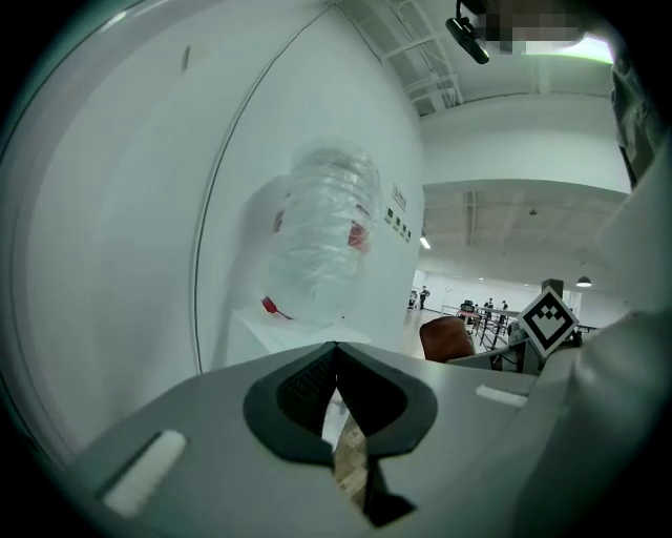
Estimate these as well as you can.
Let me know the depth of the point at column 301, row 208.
Approximately 0.309 m.
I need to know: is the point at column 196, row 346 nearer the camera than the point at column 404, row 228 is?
Yep
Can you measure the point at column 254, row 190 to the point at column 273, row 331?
My estimate is 0.372 m.
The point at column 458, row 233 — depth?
That's 4.301 m.
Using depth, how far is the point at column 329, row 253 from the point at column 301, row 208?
approx 0.109 m
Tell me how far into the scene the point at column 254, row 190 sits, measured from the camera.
Close to 0.393 m.
